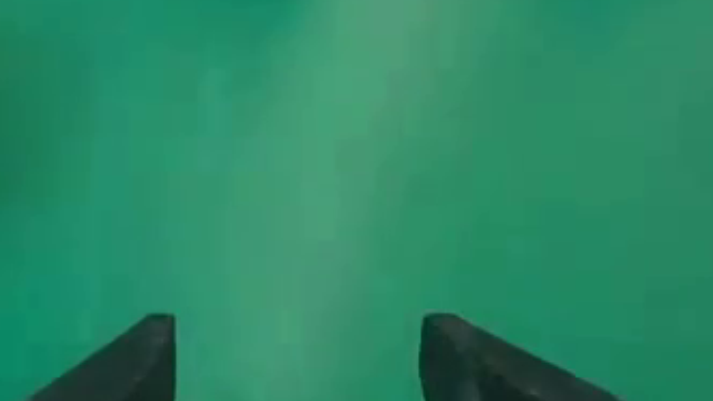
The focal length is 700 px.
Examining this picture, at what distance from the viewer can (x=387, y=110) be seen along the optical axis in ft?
0.807

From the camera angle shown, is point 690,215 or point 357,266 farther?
point 690,215

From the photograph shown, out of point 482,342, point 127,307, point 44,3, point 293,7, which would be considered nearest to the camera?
point 482,342

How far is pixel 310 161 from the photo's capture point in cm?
23.1

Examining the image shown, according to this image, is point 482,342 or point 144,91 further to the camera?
point 144,91

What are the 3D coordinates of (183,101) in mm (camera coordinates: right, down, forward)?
(-57, -33, 225)

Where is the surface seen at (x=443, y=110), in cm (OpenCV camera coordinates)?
(2.9, -3.1, 25.3)

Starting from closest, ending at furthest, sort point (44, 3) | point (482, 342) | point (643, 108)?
1. point (482, 342)
2. point (44, 3)
3. point (643, 108)

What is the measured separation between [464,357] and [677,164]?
0.211 metres

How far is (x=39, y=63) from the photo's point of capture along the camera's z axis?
0.214m

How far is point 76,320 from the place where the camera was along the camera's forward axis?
0.193 metres

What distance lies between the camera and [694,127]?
28.1 centimetres

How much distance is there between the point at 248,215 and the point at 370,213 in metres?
0.041

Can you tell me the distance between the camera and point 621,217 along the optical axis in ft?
0.851

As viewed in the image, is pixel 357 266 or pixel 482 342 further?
pixel 357 266

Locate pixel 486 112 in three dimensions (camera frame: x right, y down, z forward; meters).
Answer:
(0.044, -0.031, 0.257)

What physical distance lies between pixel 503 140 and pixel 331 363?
0.101m

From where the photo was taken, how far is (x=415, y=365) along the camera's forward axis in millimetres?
220

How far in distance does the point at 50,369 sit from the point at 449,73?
0.168 m

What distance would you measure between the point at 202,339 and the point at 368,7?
0.134m

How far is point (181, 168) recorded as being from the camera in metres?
0.218

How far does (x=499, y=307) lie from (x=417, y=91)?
7.9 centimetres

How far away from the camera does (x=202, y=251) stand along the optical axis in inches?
8.31
